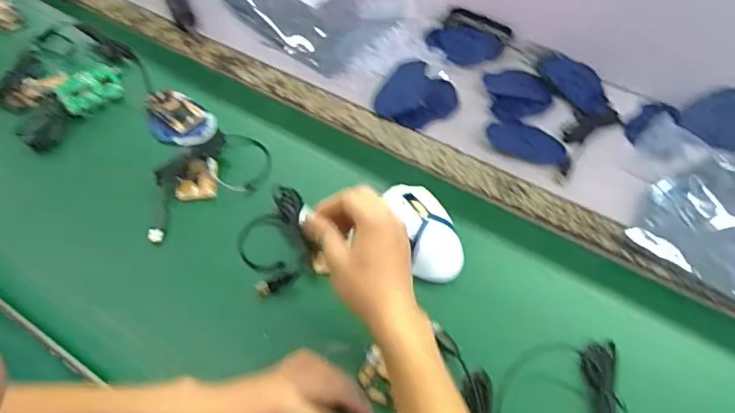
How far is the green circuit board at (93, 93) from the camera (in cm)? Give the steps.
Opposite edges: (60, 102), (122, 71)
True span ≈ 9.5 cm
Span in the image = sqrt((122 - 60)^2 + (102 - 71)^2) = 69 px
Focal length ≈ 530 px
Distance from the camera = focal length * true span / span in the image = 530 * 9.5 / 69 = 73.0 cm
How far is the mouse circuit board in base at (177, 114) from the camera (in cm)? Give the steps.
Opposite edges: (147, 119), (216, 119)
True span ≈ 9.2 cm
Span in the image = 216 - 147 = 69 px
Distance from the camera = focal length * true span / span in the image = 530 * 9.2 / 69 = 70.7 cm
